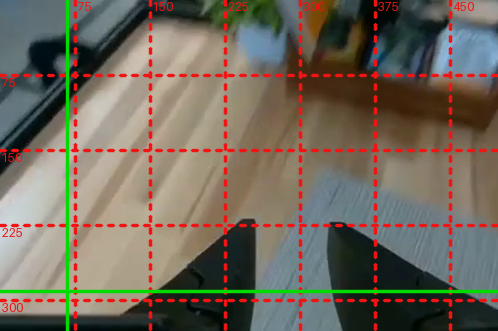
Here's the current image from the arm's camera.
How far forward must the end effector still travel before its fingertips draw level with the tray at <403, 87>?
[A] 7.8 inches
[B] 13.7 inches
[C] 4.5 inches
B
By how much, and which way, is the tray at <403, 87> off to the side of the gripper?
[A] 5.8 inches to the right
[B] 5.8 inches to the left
A
